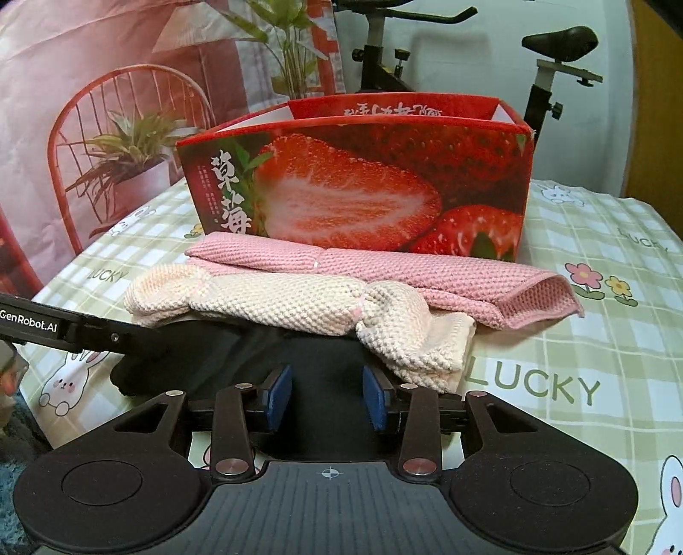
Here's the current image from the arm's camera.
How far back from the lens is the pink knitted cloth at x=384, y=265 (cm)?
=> About 22.1 centimeters.
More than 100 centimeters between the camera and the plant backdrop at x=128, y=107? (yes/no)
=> no
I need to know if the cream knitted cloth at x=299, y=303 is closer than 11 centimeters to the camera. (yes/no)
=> no
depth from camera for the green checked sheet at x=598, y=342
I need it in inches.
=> It's about 6.5 inches away.
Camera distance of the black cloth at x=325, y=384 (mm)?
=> The depth is 150 millimeters.
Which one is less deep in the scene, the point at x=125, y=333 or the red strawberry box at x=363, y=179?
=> The point at x=125, y=333 is closer.
